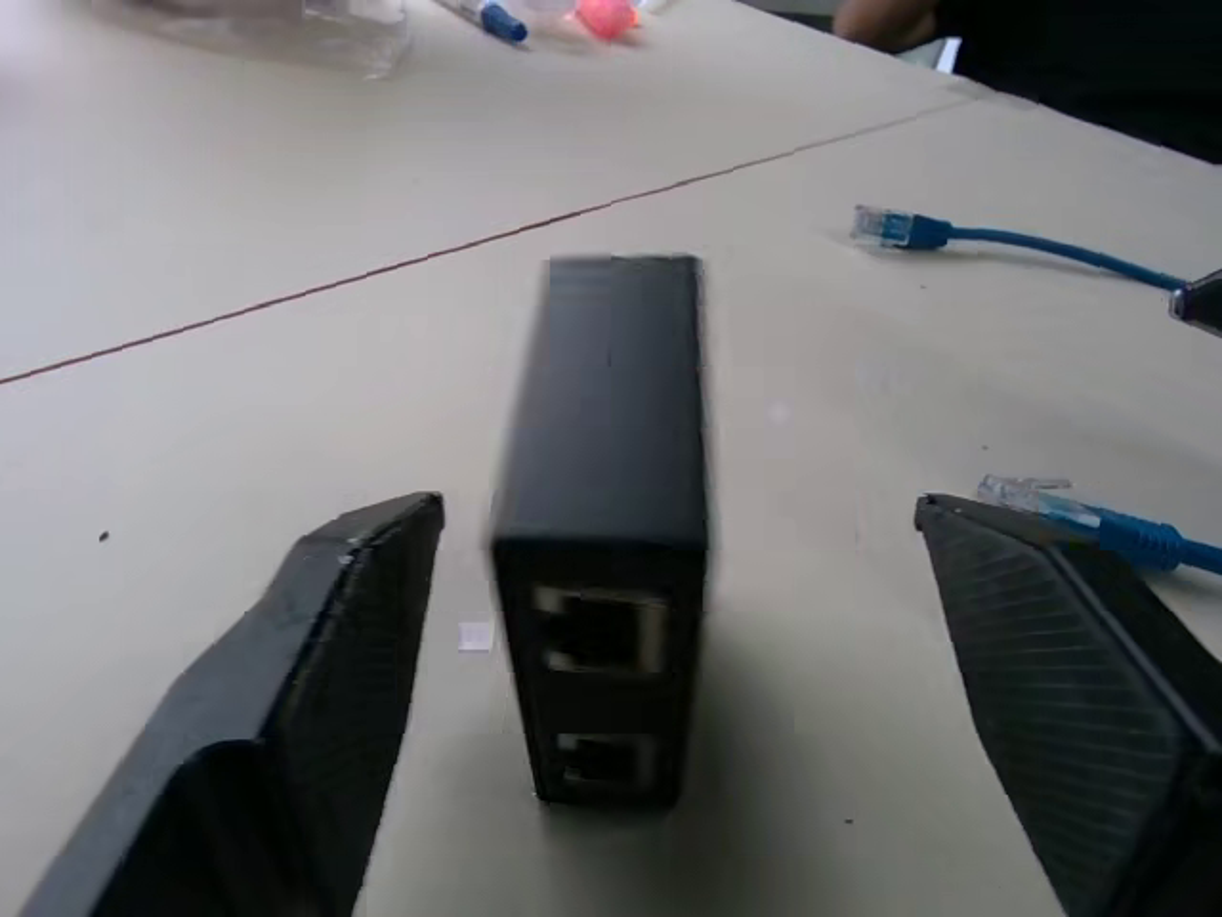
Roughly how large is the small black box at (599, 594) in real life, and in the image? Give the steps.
Actual size ≈ 7.9 cm
Edges: (599, 256), (599, 805)
Size in pixels = 805 - 256 = 549 px
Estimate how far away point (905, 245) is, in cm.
28.5
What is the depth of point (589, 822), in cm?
10.8
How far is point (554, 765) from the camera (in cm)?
10.0
